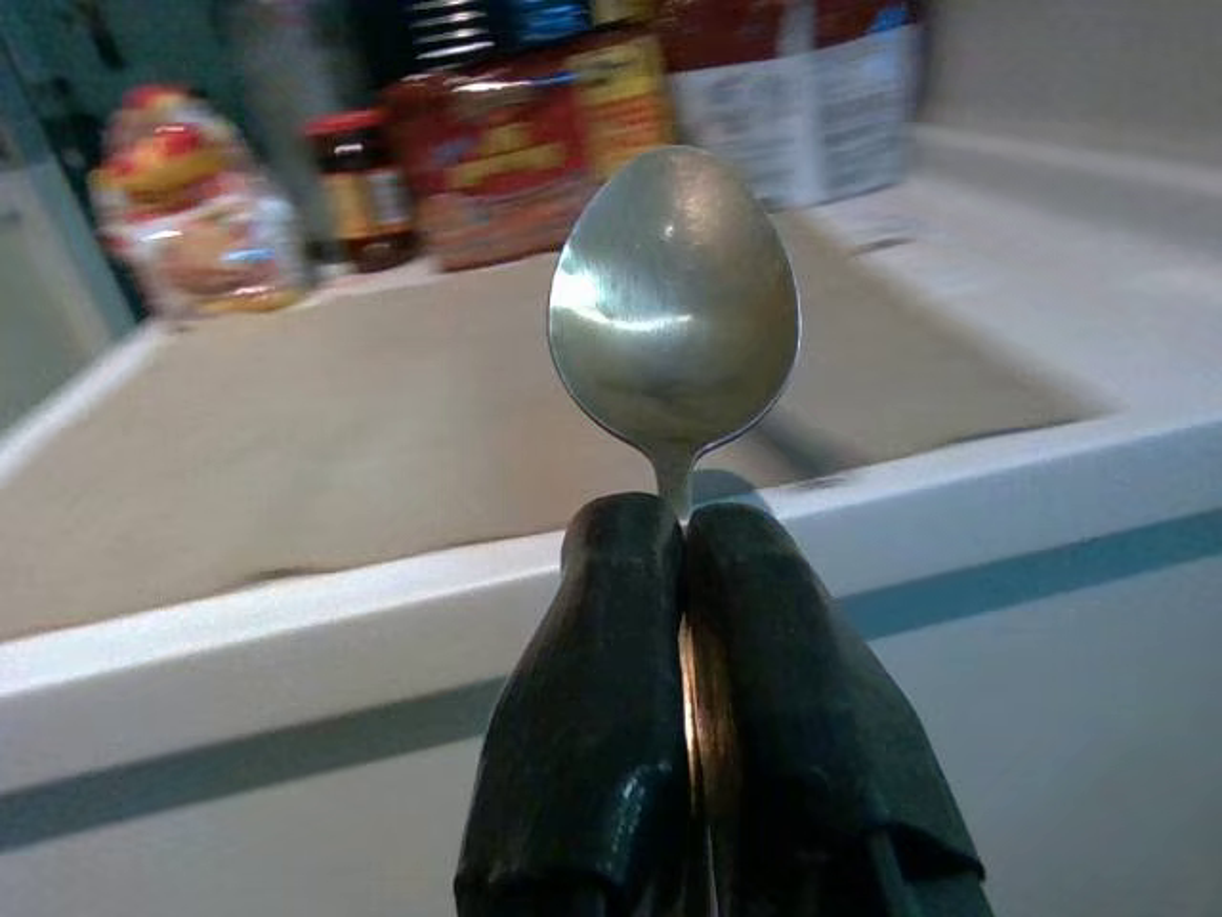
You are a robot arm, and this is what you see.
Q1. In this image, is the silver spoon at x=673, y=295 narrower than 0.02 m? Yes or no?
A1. no

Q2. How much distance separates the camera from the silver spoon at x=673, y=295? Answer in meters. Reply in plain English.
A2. From the viewpoint of this photo, the silver spoon at x=673, y=295 is 0.132 m away.

